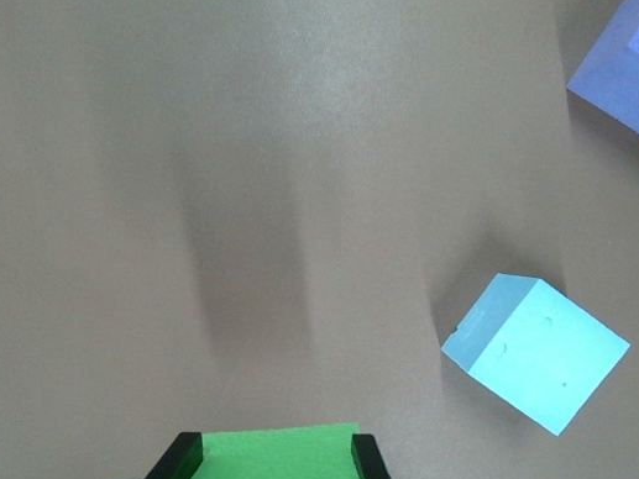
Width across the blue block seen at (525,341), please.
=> 3.1in
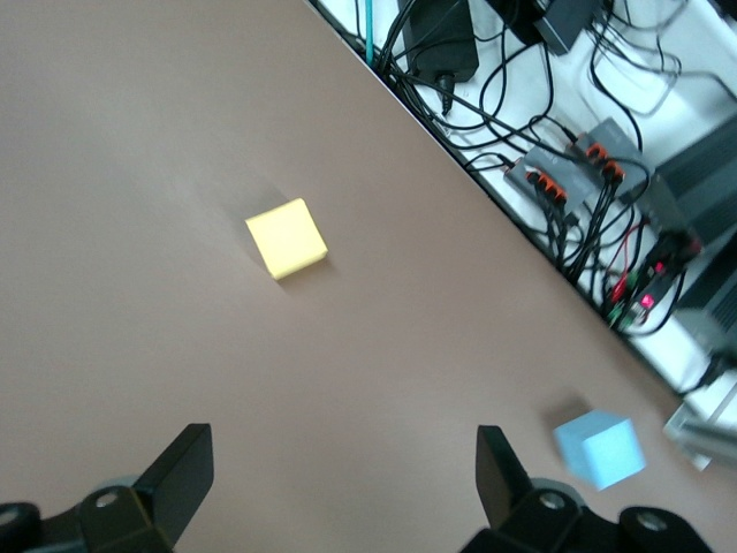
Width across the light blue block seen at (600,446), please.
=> 3.4in
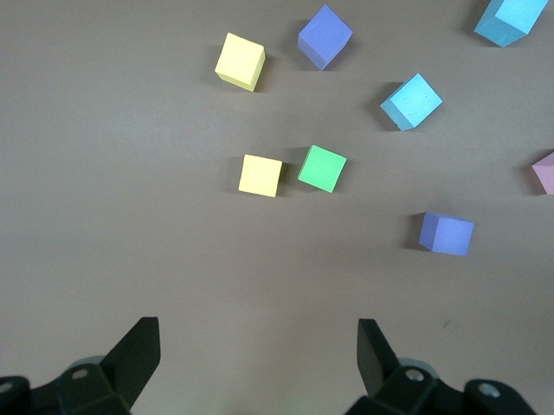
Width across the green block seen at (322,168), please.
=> 2.4in
